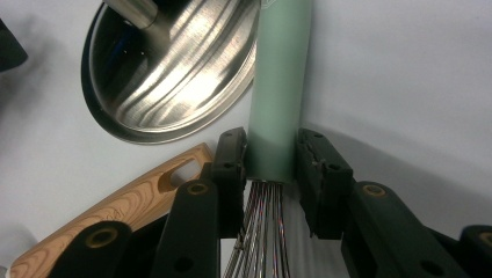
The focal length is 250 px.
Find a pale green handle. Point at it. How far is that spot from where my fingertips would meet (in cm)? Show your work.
Where the fingertips would meet: at (265, 153), depth ≈ 11.2 cm
Pale green handle: at (284, 24), depth ≈ 9.3 cm
Forward = object depth − fingertip depth = 9.3 − 11.2 = -1.9 cm
Right of the fingertips ≈ 0.6 cm
Down from the fingertips ≈ -4.9 cm
Straight-line distance = √(forward² + right² + down²) = √((-1.9)² + 0.6² + (-4.9)²) = 5.3 cm
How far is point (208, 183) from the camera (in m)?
0.074
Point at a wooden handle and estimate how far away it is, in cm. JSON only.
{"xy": [140, 202], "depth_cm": 12.1}
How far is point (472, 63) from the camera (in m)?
0.101
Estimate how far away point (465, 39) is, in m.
0.103
